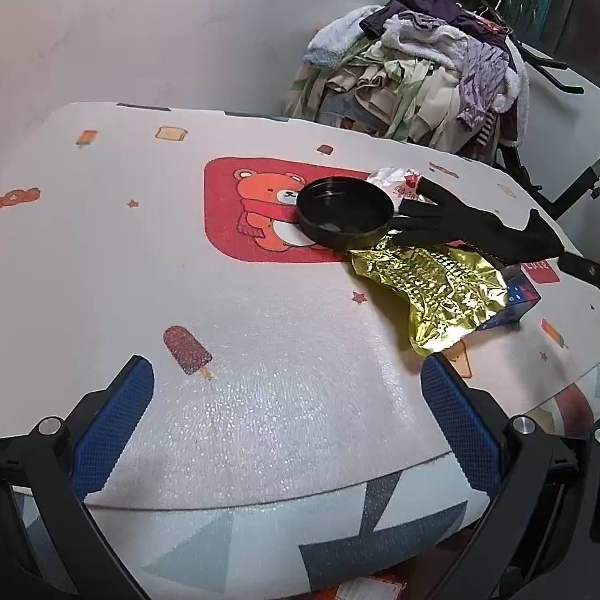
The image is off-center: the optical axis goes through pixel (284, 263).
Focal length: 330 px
how far is the black lid from the camera along each axis (x right, y down, z forward)? give three numbers in centimeters. (6.1, -4.9, 32.4)
